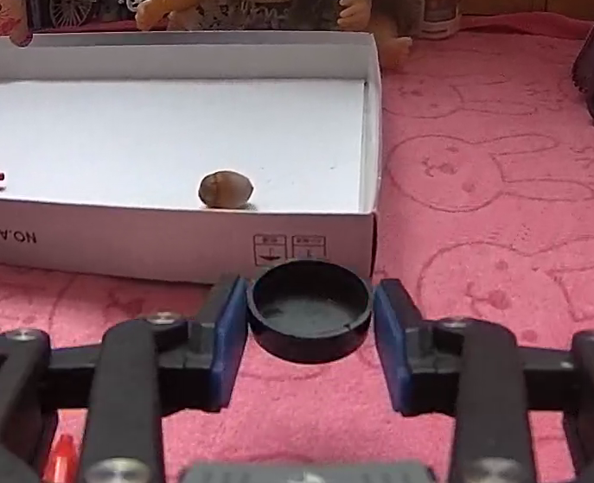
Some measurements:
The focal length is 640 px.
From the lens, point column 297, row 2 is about 473 mm away.
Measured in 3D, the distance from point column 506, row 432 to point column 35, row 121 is 382 mm.
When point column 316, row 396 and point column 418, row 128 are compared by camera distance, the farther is point column 418, row 128.
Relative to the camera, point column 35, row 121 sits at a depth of 385 mm.
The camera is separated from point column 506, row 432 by 69 mm.
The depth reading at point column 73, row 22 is 567 mm.
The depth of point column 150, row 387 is 81 mm.
